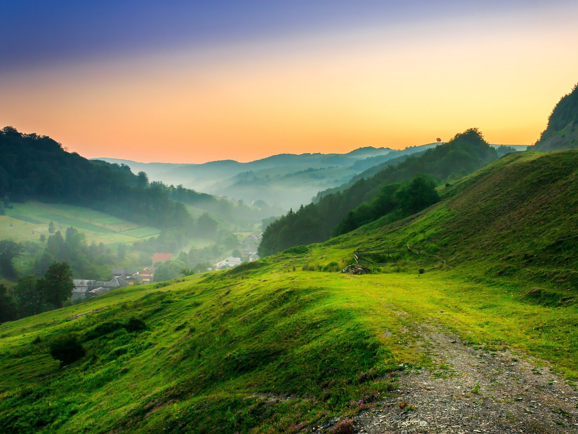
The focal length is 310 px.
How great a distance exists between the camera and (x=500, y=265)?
1251 inches

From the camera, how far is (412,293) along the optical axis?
29886 millimetres

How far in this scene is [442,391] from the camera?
12.6 meters

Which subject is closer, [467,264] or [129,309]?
[467,264]

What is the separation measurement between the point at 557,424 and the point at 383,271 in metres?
35.5

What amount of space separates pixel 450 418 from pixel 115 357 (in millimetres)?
37385

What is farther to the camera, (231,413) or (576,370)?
(231,413)

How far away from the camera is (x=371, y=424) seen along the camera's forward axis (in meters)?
11.3

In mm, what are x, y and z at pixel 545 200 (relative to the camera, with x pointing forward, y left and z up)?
(38548, -32504, 2093)

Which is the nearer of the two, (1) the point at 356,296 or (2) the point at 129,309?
(1) the point at 356,296

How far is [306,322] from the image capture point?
2369cm

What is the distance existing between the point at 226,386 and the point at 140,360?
1830 centimetres

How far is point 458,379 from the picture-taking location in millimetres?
13511

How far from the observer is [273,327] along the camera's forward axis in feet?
83.8

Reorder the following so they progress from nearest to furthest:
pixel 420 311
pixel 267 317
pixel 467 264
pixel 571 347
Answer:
pixel 571 347
pixel 420 311
pixel 267 317
pixel 467 264

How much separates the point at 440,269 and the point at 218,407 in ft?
106

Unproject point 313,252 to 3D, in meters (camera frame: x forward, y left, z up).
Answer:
(74.29, -5.91, -8.68)

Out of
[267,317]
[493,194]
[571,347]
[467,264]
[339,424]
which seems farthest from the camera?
[493,194]

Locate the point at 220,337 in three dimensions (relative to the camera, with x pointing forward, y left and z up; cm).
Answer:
(2892, 639, -1129)

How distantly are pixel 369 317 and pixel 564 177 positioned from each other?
39315 millimetres

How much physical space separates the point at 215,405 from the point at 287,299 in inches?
546

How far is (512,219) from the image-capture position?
1570 inches

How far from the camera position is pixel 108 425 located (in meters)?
21.7
